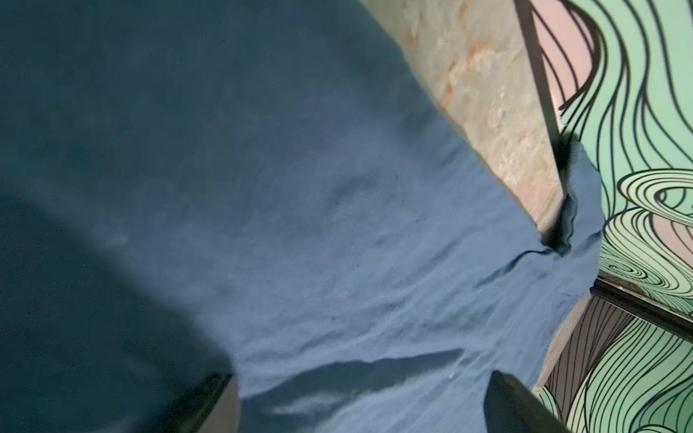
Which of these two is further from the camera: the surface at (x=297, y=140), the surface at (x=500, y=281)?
the surface at (x=500, y=281)

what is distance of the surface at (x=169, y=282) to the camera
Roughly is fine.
about 77 mm

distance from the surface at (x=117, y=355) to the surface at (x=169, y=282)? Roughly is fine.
about 19 mm

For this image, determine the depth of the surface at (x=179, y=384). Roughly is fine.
about 88 mm

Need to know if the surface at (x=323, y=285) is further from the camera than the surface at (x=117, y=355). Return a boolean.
true

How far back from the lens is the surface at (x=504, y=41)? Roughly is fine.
about 131 mm

